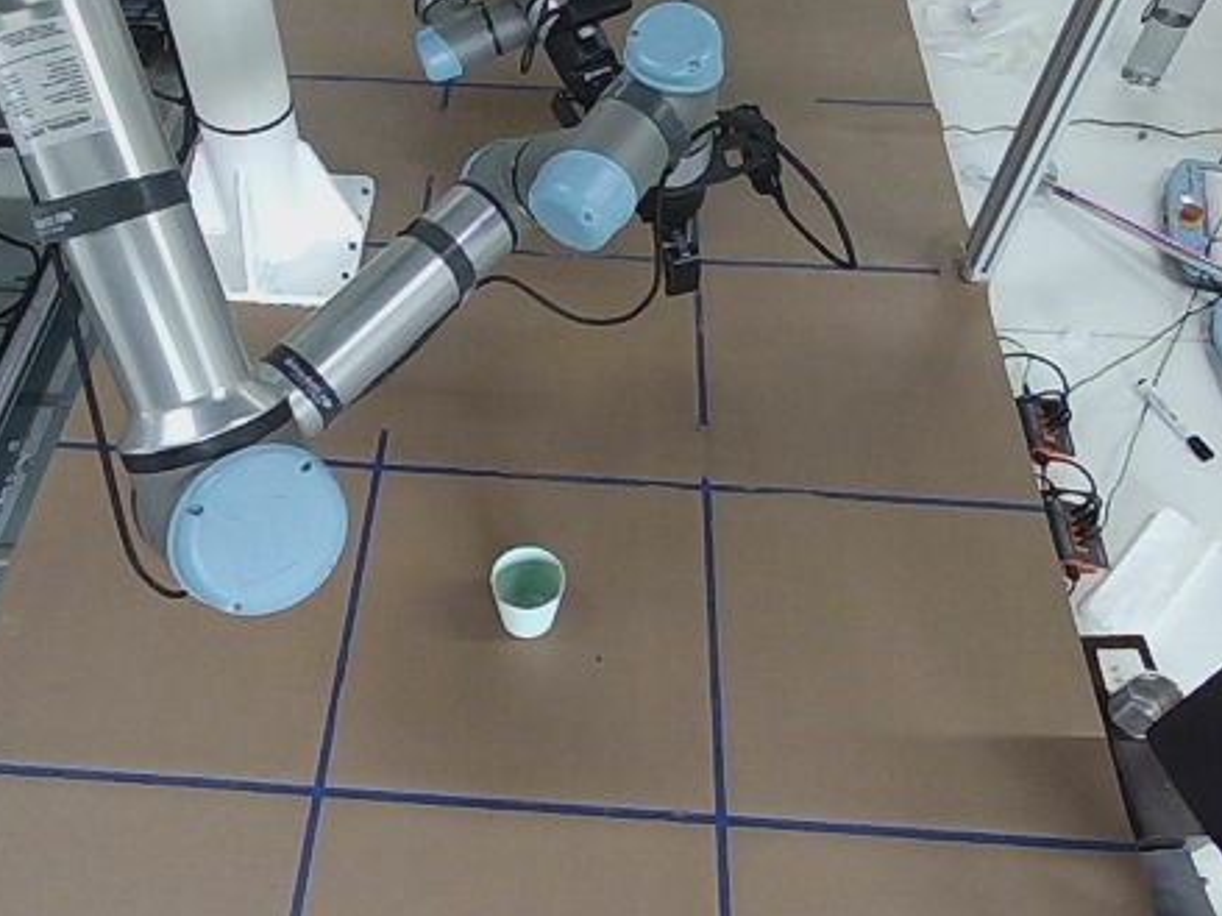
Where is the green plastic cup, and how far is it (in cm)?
(527, 580), 112.5 cm
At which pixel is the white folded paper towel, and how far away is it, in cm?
(1151, 588), 126.2 cm
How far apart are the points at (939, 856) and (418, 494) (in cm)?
67.5
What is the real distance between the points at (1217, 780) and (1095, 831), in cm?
12.6
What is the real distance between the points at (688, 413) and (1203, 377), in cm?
79.8
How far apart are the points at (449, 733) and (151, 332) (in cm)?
57.0
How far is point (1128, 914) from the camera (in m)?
0.958
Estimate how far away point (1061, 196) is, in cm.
169.9
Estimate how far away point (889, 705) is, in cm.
108.2
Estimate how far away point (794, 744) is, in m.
1.055
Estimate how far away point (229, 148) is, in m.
1.295
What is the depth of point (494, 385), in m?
1.338
